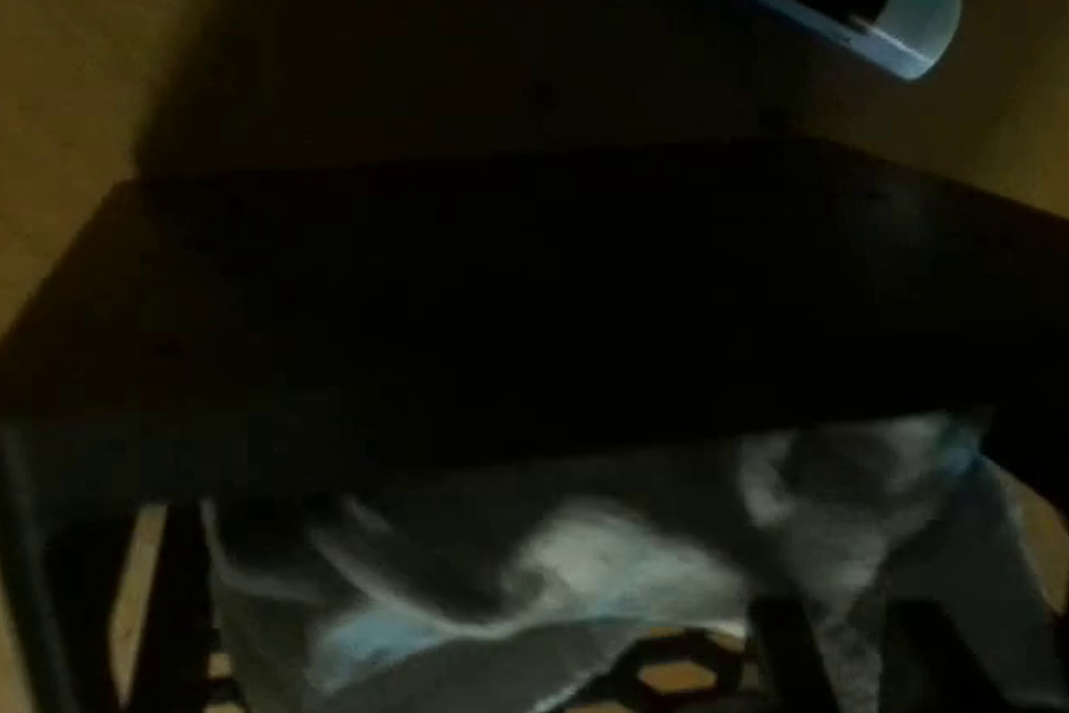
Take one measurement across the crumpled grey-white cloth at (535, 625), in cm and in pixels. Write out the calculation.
Physical span ≈ 11.0 cm
Endpoints: (234, 664), (1029, 562)
Span in pixels = √((1029 - 234)² + (664 - 562)²) = 802 px
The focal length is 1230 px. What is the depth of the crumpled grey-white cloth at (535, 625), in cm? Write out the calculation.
Distance from the camera = focal length × physical span / span in pixels = 1230 × 11.0 / 802 = 16.9 cm
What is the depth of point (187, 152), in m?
0.227
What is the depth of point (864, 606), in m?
0.168
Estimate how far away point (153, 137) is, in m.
0.225
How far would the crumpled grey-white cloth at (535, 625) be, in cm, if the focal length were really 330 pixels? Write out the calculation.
Distance from the camera = focal length × physical span / span in pixels = 330 × 11.0 / 802 = 4.5 cm
